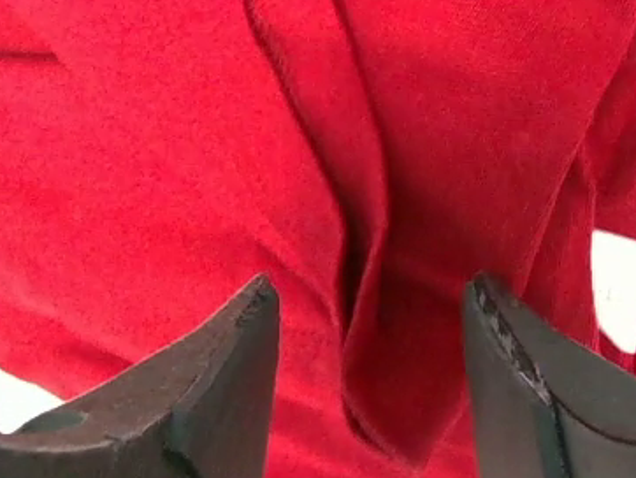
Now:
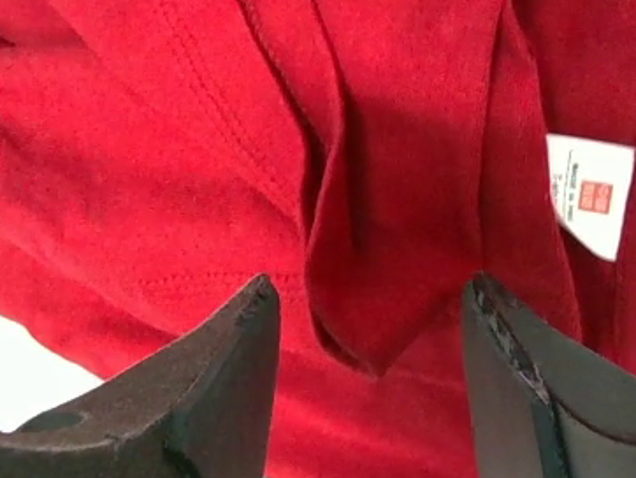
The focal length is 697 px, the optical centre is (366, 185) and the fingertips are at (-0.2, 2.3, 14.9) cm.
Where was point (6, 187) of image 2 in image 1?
out of view
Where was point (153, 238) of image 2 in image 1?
[144, 286]
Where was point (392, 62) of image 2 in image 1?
[451, 164]
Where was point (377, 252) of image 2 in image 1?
[411, 339]
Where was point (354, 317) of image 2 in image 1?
[382, 404]
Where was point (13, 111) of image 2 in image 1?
out of view
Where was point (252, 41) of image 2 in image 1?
[283, 102]
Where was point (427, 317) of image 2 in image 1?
[459, 399]
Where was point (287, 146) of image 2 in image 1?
[317, 220]
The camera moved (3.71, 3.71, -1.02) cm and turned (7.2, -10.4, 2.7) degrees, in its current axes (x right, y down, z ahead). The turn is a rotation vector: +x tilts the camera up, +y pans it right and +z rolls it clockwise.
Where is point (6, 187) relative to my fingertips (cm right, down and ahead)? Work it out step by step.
Match in image 1: out of view, so can't triangulate
Depth ≈ 21.0 cm
Right of the camera = (x − centre x) × depth / focal length = (6 − 366) × 21.0 / 697 = -10.8 cm
Down from the camera = (y − centre y) × depth / focal length = (187 − 185) × 21.0 / 697 = 0.1 cm
Offset = (right, down, depth) − fingertips = (-10.8, 0.1, 21.0) − (-0.2, 2.3, 14.9) = (-10.6, -2.2, 6.1) cm
Is that point where the fingertips would close? no
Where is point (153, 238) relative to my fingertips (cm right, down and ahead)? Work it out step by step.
Match in image 1: (144, 286)
Lens distortion: small
With the camera's turn undone = (144, 286) rotated by (-7.2, 10.4, -2.7) degrees = (280, 379)
Shift in y = 379 − 238 = 141 px
Pixels from centre = 379 − 185 = 194 px
Depth = (focal length × move down − pixels from centre × move ahead) / shift = (697 × 3.71 − 194 × (-1.02)) / 141 = (2585.87 − (-197.88)) / 141 = 2783.75 / 141 = 19.7 cm
Right of the camera = (x − centre x) × depth / focal length = (153 − 366) × 19.7 / 697 = -6.0 cm
Down from the camera = (y − centre y) × depth / focal length = (238 − 185) × 19.7 / 697 = 1.5 cm
Offset = (right, down, depth) − fingertips = (-6.0, 1.5, 19.7) − (-0.2, 2.3, 14.9) = (-5.8, -0.8, 4.8) cm
Is that point where the fingertips would close? no
